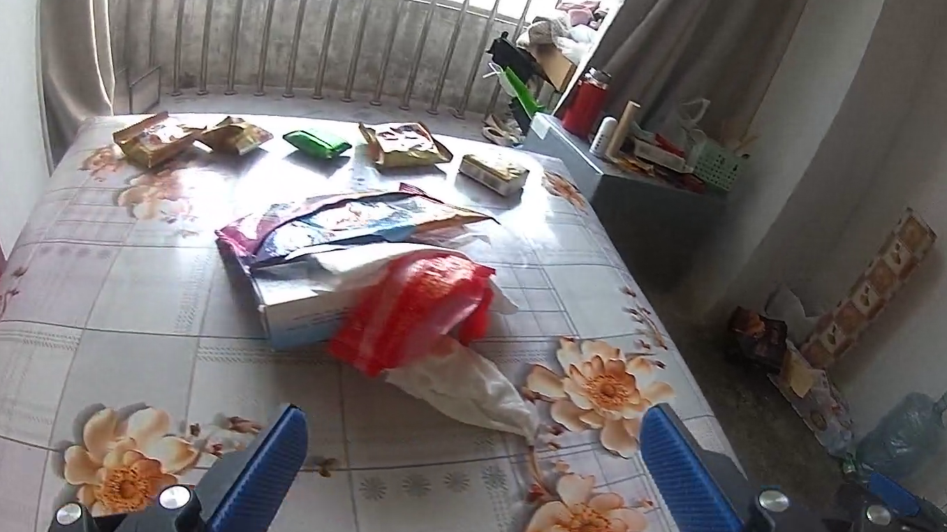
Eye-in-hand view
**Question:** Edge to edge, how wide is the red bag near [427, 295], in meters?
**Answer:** 0.058 m

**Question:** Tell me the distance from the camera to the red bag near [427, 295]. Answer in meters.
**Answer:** 0.244 m

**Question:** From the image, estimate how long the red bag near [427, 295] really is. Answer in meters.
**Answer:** 0.099 m

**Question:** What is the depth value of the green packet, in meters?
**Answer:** 0.464 m

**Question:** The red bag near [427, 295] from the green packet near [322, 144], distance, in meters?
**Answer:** 0.318 m

